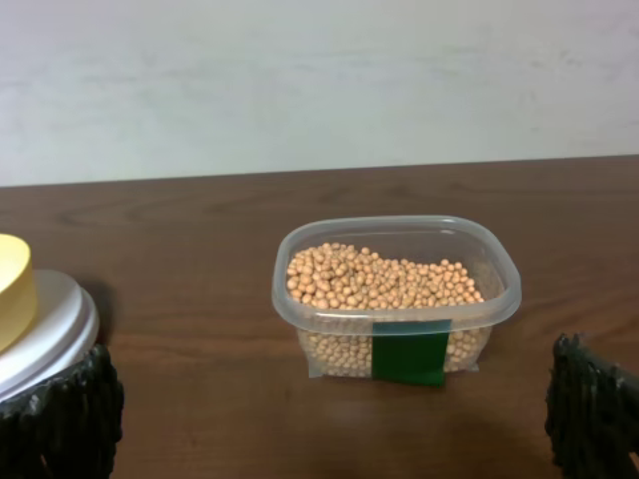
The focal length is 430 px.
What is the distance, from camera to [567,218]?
1.501ft

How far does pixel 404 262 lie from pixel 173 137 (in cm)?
39.4

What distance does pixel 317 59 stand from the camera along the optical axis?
21.01 inches

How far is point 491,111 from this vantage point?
22.44 inches

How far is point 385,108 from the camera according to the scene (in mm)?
567

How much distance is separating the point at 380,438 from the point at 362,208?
0.29 metres

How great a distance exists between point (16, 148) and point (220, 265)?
383mm

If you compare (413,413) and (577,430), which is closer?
(577,430)

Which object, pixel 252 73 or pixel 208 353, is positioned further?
pixel 252 73

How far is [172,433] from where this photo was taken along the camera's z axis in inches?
10.76

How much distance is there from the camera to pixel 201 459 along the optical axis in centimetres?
25.7

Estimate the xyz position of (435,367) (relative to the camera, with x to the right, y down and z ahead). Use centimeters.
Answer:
(7.6, 8.4, 28.1)

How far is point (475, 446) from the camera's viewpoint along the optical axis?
250 millimetres

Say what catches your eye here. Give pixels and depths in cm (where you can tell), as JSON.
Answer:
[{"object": "scale", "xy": [37, 353], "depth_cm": 29.1}, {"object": "beans", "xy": [385, 282], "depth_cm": 30.1}, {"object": "clear plastic container", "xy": [498, 288]}]

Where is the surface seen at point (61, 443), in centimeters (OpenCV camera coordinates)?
(-4.4, 3.5, 7.4)

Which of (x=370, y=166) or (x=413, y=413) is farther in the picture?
(x=370, y=166)

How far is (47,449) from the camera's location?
0.231 ft

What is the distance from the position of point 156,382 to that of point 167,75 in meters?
0.39
